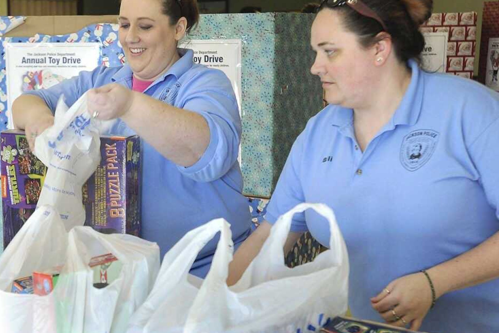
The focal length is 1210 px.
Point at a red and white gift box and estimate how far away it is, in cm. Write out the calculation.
Position in the image: (456, 40)
Opposite edges: (447, 12), (470, 78)
Span in the image = √((470 - 447)² + (78 - 12)²) = 70 px
Real span ≈ 24.3 cm
Distance from the camera = focal length · real span / span in the image = 1210 · 24.3 / 70 = 420.0 cm
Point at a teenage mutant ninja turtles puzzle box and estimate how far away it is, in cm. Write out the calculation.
Position in the image: (97, 190)
Opposite edges: (2, 180), (138, 189)
Span in the image = √((138 - 2)² + (189 - 180)²) = 136 px
Real span ≈ 28.9 cm
Distance from the camera = focal length · real span / span in the image = 1210 · 28.9 / 136 = 257.1 cm
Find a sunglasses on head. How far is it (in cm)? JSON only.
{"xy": [349, 1], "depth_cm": 246.8}
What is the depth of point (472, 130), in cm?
236.5
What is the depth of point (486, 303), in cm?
244.4
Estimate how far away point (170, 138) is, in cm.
240.9
